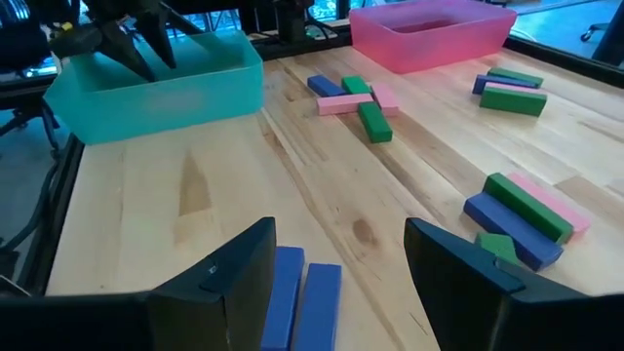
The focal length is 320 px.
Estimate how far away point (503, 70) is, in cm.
49.1
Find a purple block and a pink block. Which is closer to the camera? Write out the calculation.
Purple block: pixel (538, 252), depth ≈ 23.5 cm
Pink block: pixel (341, 103), depth ≈ 42.7 cm
Comparison: 23.5 < 42.7
Closer: purple block
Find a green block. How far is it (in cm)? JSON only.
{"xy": [501, 188], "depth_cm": 27.7}
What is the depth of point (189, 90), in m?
0.392
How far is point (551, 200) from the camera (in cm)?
27.1
